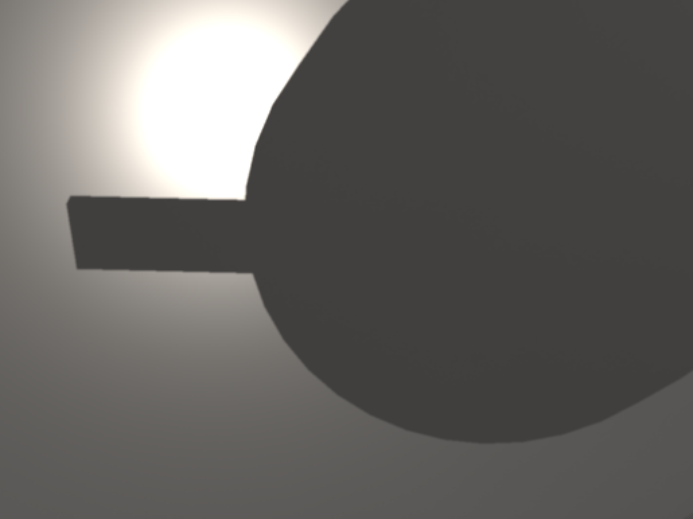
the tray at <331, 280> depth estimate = 14.6 cm
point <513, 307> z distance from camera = 14.7 cm
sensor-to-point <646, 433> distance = 15.7 cm
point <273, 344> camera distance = 15.1 cm
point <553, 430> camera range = 15.7 cm
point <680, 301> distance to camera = 14.6 cm
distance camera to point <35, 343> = 15.2 cm
